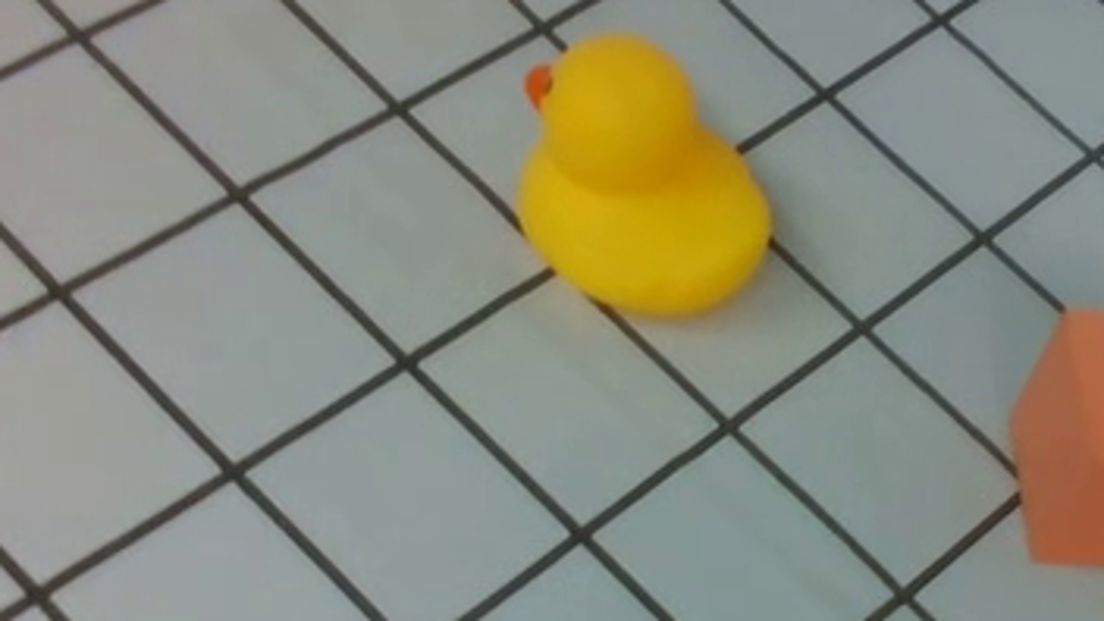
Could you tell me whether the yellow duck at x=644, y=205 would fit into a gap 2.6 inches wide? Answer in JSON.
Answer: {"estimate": true}
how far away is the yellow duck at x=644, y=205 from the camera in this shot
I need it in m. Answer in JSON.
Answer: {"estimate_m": 0.368}
